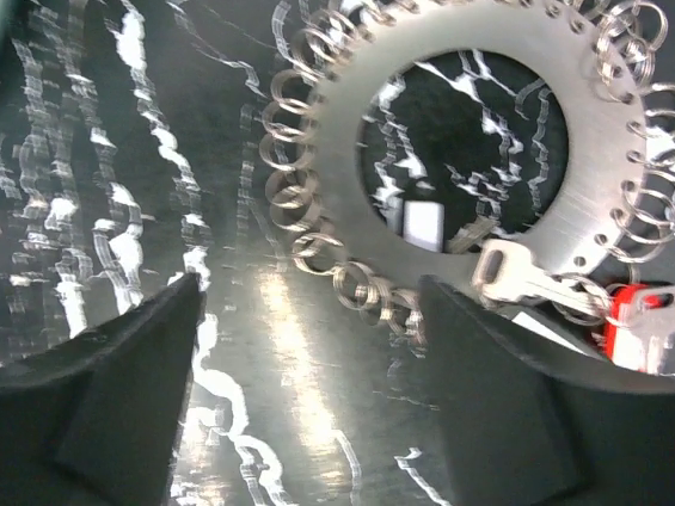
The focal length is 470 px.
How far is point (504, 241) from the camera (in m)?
0.191
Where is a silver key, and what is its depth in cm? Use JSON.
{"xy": [479, 230], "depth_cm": 20.1}
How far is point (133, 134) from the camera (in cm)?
24.7
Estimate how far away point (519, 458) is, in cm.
7.7
